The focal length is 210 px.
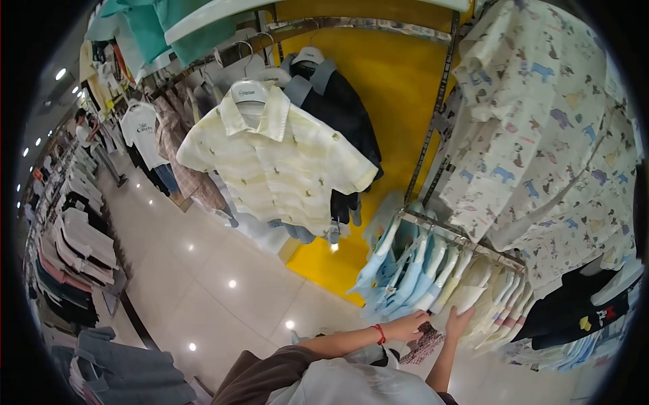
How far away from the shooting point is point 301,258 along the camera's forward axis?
133.0 centimetres

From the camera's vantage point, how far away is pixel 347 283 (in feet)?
3.91

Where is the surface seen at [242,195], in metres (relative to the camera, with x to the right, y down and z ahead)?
(-0.252, -0.046, 0.547)

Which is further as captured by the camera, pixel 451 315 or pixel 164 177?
pixel 164 177

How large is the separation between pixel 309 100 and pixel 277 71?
89 mm

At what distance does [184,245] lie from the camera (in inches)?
58.27

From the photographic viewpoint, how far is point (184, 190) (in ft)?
1.96

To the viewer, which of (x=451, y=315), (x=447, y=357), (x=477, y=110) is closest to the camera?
(x=477, y=110)

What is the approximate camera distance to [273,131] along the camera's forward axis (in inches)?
13.56

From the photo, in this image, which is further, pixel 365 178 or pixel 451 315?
pixel 451 315

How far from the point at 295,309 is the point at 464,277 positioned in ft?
3.55

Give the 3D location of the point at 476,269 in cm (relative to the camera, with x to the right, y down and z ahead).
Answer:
(49.6, 19.8, 56.9)

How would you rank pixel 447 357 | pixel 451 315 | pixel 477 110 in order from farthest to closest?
pixel 451 315, pixel 447 357, pixel 477 110

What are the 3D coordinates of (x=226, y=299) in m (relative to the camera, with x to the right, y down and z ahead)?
(-0.789, 0.659, 1.316)

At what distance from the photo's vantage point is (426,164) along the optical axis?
622 mm

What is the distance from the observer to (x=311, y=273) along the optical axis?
1.28 m

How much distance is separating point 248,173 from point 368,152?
0.28 metres

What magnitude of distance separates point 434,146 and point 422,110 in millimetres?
120

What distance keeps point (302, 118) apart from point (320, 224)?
0.30 meters

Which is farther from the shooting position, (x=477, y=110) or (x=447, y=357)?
(x=447, y=357)

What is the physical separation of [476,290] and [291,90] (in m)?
0.65

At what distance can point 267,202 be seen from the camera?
553 millimetres

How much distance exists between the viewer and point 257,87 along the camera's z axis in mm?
294
